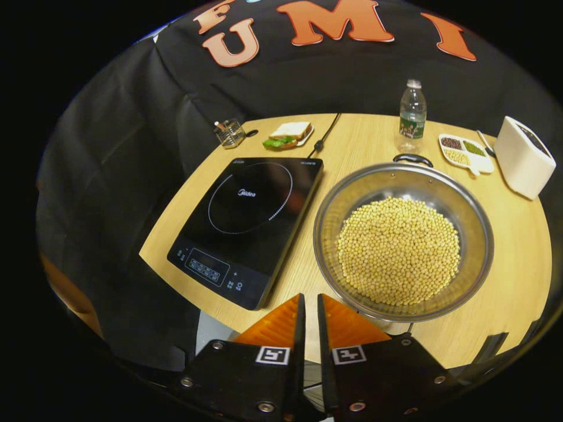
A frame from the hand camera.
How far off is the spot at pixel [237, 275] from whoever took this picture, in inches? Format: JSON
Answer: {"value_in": 11.3}
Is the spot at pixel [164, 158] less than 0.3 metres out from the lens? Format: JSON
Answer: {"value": false}
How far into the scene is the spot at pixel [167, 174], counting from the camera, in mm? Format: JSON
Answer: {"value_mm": 858}
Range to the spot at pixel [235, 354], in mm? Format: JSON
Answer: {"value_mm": 57}
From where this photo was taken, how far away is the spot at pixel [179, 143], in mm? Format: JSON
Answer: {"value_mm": 915}
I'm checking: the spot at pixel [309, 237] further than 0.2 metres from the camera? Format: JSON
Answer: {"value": true}
